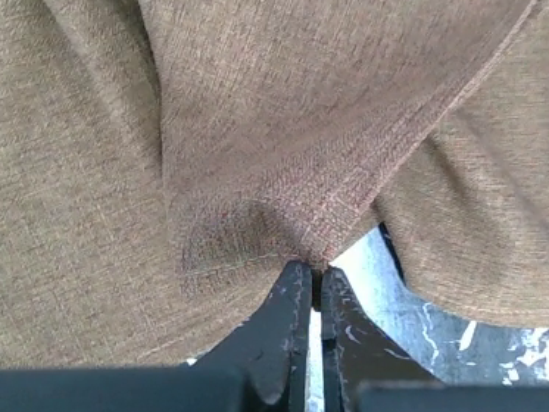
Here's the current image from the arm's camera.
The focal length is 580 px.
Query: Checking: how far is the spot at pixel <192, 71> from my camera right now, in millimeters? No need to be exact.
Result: 184mm
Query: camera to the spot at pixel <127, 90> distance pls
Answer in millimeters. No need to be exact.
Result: 201mm
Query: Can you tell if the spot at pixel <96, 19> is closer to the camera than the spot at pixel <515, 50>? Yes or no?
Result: yes
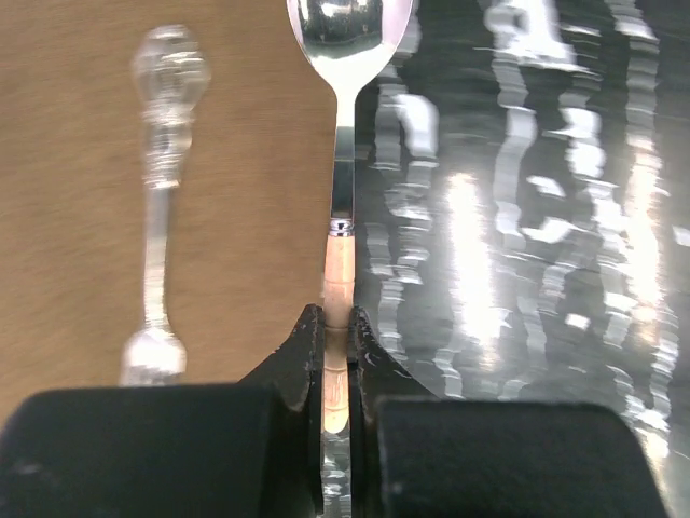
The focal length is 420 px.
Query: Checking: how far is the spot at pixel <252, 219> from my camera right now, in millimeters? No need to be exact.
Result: 194mm
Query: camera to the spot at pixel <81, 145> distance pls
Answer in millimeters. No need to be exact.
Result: 190mm
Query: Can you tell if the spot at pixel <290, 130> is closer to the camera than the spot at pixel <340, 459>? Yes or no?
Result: yes
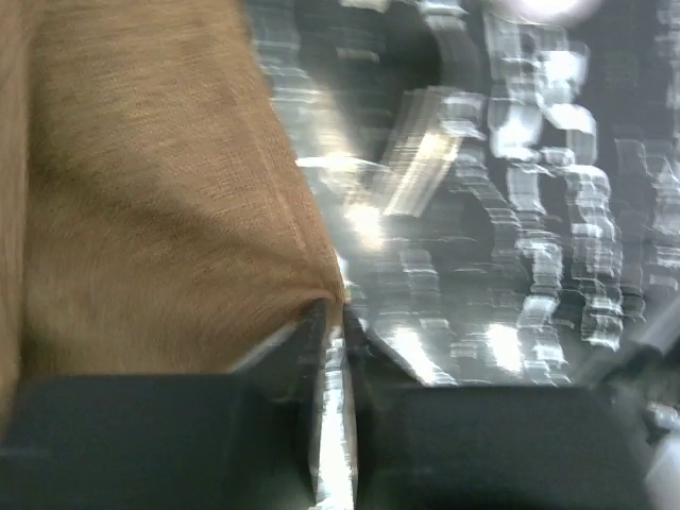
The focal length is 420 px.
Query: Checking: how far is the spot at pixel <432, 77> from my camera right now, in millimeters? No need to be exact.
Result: 169mm
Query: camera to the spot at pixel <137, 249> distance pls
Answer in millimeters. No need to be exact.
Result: 114mm
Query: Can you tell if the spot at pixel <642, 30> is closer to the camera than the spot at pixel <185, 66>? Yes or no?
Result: no
